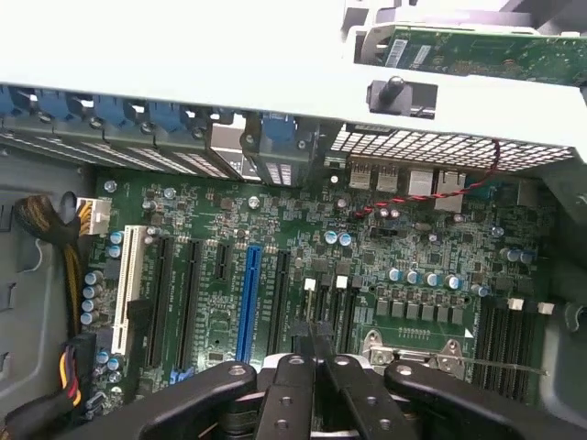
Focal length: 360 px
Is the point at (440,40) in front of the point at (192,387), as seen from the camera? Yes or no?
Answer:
no
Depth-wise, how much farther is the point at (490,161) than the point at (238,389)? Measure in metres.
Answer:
0.103 m
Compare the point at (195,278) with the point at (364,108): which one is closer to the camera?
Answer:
the point at (364,108)
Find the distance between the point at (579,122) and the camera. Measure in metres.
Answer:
0.101 m
